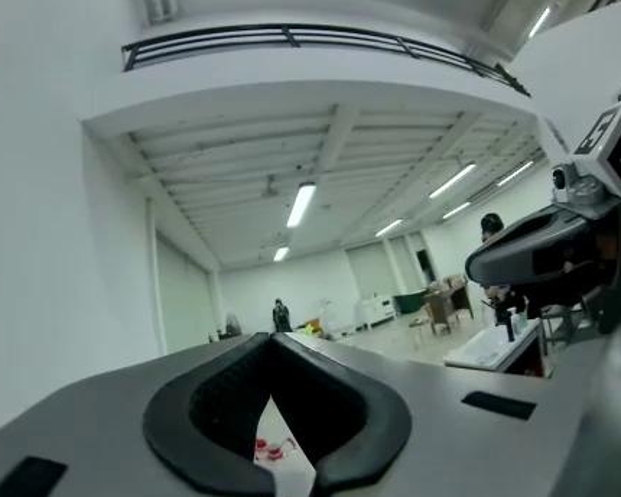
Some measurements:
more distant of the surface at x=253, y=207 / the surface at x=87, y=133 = The surface at x=253, y=207
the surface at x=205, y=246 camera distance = 416 centimetres
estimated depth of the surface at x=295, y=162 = 246 centimetres
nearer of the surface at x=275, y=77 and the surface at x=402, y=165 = The surface at x=275, y=77
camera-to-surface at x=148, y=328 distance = 143 centimetres
